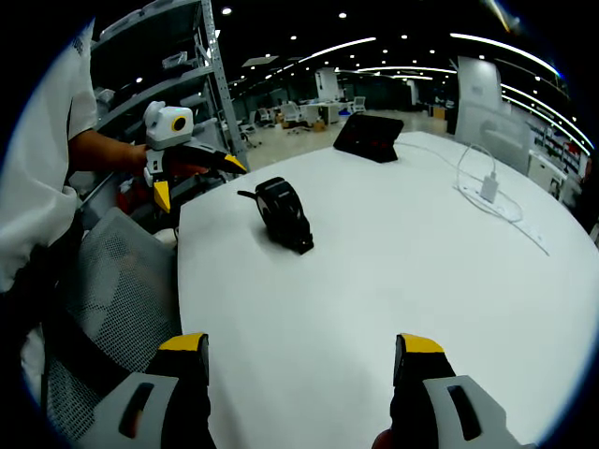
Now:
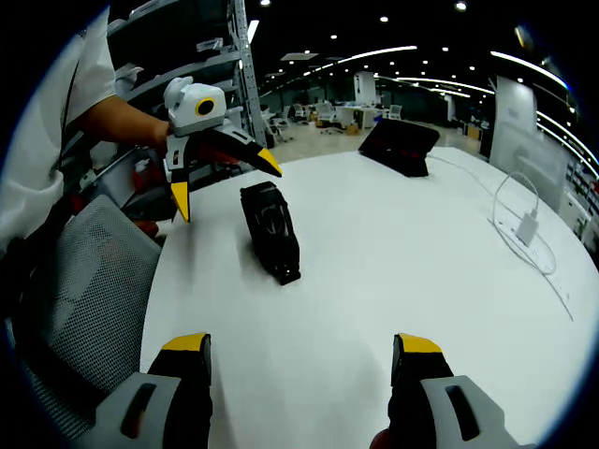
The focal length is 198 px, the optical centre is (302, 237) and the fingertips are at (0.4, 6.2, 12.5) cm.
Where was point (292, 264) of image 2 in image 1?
[306, 237]
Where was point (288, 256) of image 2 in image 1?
[304, 231]
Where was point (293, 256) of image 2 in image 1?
[306, 231]
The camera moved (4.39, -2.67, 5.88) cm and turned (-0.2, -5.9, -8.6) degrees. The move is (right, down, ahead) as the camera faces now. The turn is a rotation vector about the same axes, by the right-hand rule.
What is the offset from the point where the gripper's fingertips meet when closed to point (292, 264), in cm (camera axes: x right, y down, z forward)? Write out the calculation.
Same point in image 1: (306, 237)
Lens distortion: small
Without the rotation = (306, 237) rotated by (0.2, 5.9, 8.6) degrees = (326, 238)
Parallax in x = 326 − 292 = 34 px
Pixels from centre = 326 − 302 = 24 px
Depth = (focal length × move right − pixels from centre × move ahead) / parallax = (198 × 4.39 − 24 × 5.88) / 34 = (869.22 − 141.12) / 34 = 728.1 / 34 = 21.4 cm
Right of the camera = (x − centre x) × depth / focal length = (292 − 302) × 21.4 / 198 = -1.1 cm
Down from the camera = (y − centre y) × depth / focal length = (264 − 237) × 21.4 / 198 = 2.9 cm
Offset = (right, down, depth) − fingertips = (-1.1, 2.9, 21.4) − (0.4, 6.2, 12.5) = (-1.5, -3.3, 8.9) cm
Between the fingers? no
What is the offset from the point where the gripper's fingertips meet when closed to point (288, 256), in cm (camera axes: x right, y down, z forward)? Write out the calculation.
Same point in image 1: (304, 231)
Lens distortion: small
Without the rotation = (304, 231) rotated by (0.2, 5.9, 8.6) degrees = (325, 232)
Parallax in x = 325 − 288 = 37 px
Pixels from centre = 325 − 302 = 23 px
Depth = (focal length × move right − pixels from centre × move ahead) / parallax = (198 × 4.39 − 23 × 5.88) / 37 = (869.22 − 135.24) / 37 = 733.98 / 37 = 19.8 cm
Right of the camera = (x − centre x) × depth / focal length = (288 − 302) × 19.8 / 198 = -1.4 cm
Down from the camera = (y − centre y) × depth / focal length = (256 − 237) × 19.8 / 198 = 1.9 cm
Offset = (right, down, depth) − fingertips = (-1.4, 1.9, 19.8) − (0.4, 6.2, 12.5) = (-1.8, -4.3, 7.3) cm
Between the fingers? no
